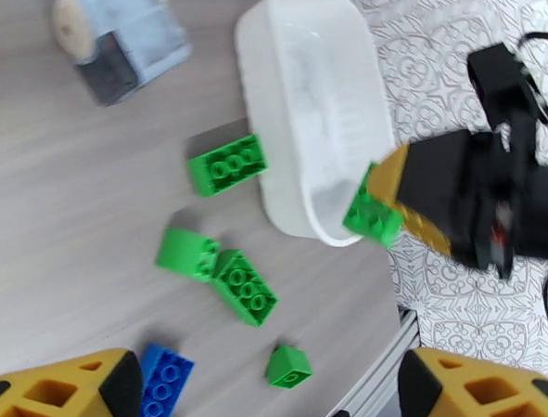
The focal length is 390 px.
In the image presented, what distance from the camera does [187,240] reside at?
0.274 meters

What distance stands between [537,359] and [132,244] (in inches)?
23.01

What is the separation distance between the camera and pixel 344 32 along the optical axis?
0.398m

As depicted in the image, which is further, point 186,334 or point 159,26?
point 186,334

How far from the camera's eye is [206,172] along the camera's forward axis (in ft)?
0.944

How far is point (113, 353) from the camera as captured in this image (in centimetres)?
8.3

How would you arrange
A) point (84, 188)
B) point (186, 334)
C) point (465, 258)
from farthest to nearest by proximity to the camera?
point (186, 334) → point (84, 188) → point (465, 258)

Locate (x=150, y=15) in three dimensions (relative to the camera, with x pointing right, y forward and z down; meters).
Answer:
(-0.077, 0.216, -0.121)

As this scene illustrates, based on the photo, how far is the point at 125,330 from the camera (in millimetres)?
257

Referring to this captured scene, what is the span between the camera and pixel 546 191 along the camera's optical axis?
16.2 cm

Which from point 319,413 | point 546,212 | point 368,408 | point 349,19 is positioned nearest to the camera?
point 546,212

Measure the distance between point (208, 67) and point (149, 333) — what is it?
22.4 cm

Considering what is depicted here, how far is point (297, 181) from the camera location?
11.85 inches

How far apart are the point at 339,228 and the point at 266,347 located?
0.448 feet

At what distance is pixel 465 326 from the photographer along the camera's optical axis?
1.744ft

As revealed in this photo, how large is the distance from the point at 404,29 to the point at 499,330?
451 mm

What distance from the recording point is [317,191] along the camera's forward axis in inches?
16.43

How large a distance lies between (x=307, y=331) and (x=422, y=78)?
0.338 m

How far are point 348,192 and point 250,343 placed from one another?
7.88 inches

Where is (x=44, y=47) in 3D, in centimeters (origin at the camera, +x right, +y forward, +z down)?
(-15.8, 21.7, -11.0)

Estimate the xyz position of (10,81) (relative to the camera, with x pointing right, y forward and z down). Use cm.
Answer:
(-17.3, 20.1, -8.1)

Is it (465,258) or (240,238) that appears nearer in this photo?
(465,258)

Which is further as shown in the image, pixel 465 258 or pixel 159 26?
pixel 159 26
